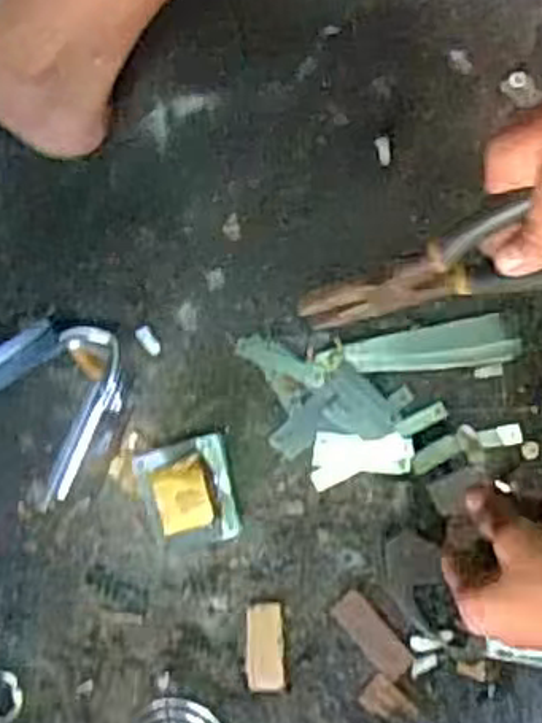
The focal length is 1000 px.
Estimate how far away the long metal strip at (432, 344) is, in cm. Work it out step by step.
Edge pixels: (347, 363), (516, 335)
Physical span ≈ 11.7 cm
Span in the image = √((516 − 347)² + (363 − 335)²) = 171 px
Depth = focal length × physical span ÷ span in the image = 1000 × 11.7 ÷ 171 = 68.4 cm
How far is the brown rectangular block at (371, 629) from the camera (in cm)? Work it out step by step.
Edge pixels: (341, 595), (406, 676)
Physical span ≈ 6.7 cm
Span in the image = √((406 − 341)² + (676 − 595)²) = 104 px
Depth = focal length × physical span ÷ span in the image = 1000 × 6.7 ÷ 104 = 64.4 cm
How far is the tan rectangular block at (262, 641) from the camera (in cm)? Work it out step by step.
Edge pixels: (265, 601), (265, 693)
Physical span ≈ 5.9 cm
Span in the image = 693 − 601 = 92 px
Depth = focal length × physical span ÷ span in the image = 1000 × 5.9 ÷ 92 = 64.1 cm
